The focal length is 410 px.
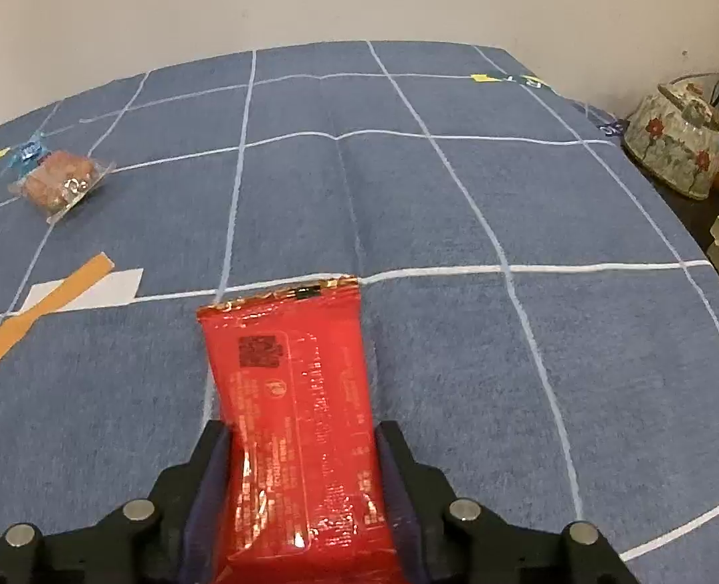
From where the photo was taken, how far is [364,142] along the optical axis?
0.249 m

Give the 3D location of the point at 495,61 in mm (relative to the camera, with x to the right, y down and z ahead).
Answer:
(155, -249, 380)

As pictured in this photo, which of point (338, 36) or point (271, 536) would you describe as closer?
point (271, 536)

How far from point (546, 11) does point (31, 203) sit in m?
0.576

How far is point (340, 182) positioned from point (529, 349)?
0.130m

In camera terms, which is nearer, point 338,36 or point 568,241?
point 568,241

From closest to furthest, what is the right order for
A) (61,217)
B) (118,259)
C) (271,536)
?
(271,536)
(118,259)
(61,217)

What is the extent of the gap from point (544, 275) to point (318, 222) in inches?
4.31

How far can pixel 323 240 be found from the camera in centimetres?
18.7

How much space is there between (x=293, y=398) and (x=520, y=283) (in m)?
0.112

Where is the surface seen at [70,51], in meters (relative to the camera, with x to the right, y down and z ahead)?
(-0.326, -0.301, 0.337)

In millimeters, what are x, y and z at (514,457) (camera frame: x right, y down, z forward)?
(54, 53, 123)

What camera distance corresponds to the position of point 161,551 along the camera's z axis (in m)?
0.059

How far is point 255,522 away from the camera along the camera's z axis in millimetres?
93

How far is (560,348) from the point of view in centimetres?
15.2

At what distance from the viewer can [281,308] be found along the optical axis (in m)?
0.141

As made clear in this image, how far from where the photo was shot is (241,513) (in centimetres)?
9.5

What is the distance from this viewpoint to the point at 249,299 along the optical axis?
0.144 metres

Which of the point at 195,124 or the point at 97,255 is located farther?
the point at 195,124

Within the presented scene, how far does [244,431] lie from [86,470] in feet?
0.215

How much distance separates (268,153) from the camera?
0.791 feet

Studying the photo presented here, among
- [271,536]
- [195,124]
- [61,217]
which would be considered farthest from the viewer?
[195,124]

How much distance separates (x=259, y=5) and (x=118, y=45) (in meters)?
0.170
